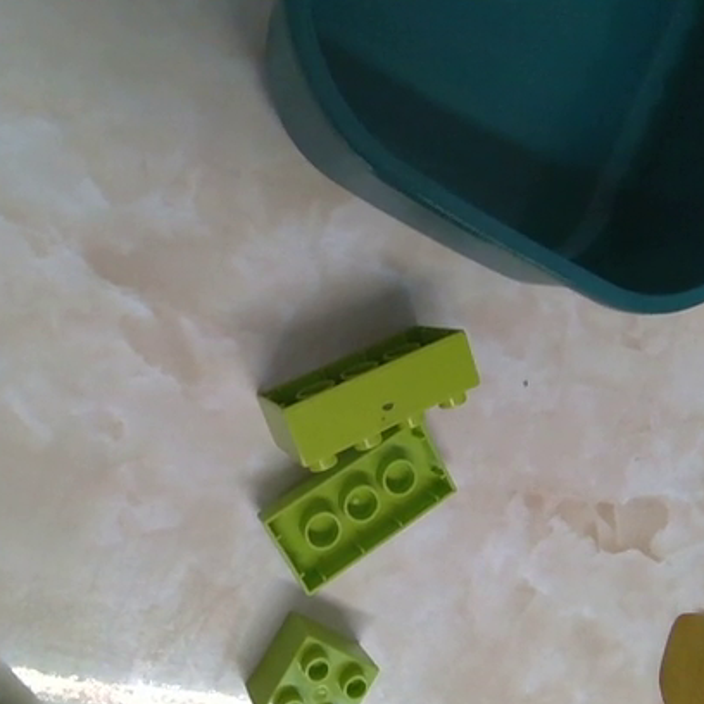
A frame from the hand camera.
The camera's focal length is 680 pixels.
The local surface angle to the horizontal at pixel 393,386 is 1 deg.
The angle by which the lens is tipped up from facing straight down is 22 deg.
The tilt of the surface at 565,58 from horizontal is 1 deg.
